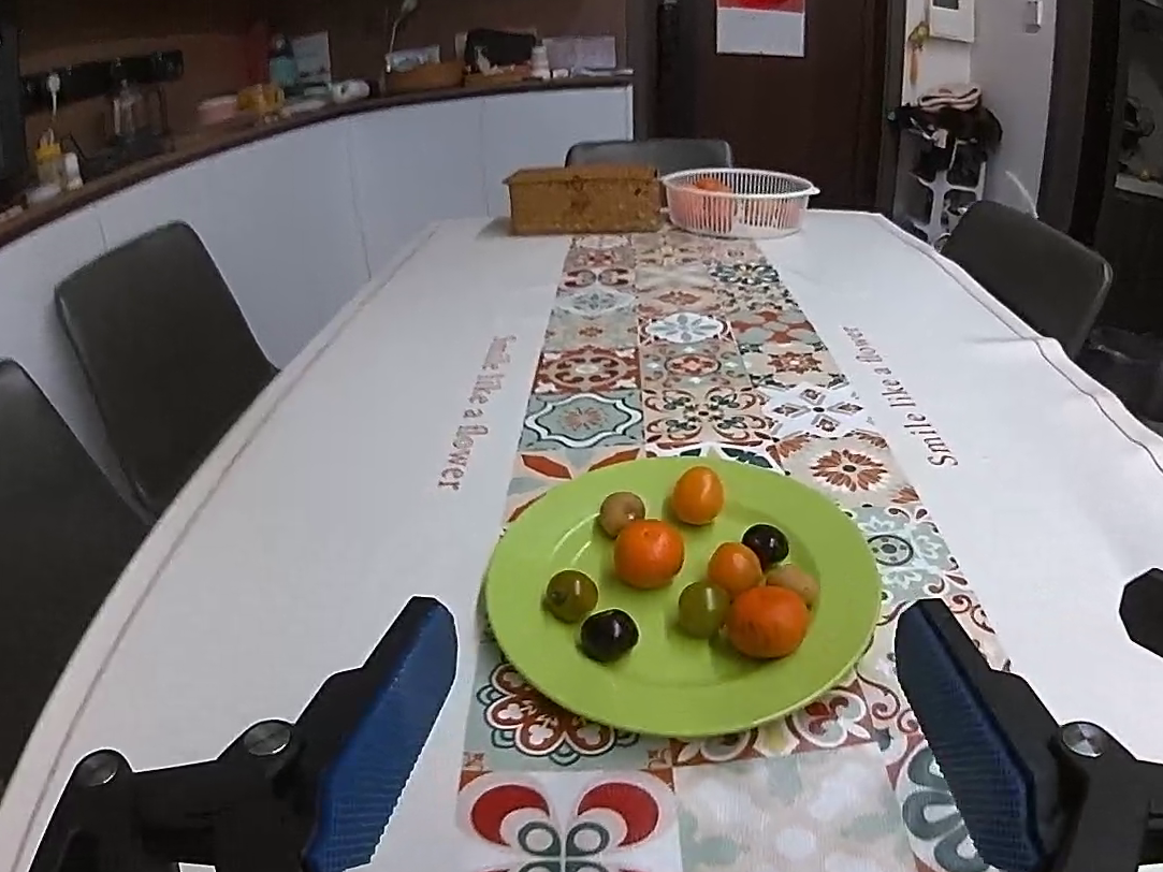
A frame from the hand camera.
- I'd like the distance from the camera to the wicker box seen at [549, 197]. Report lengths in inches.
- 40.4 in
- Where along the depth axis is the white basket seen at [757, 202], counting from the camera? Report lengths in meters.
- 1.000 m
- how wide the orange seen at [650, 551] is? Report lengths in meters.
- 0.039 m
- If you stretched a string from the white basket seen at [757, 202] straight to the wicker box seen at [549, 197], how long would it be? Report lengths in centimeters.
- 33.9 cm
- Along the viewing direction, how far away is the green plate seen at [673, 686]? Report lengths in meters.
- 0.303 m
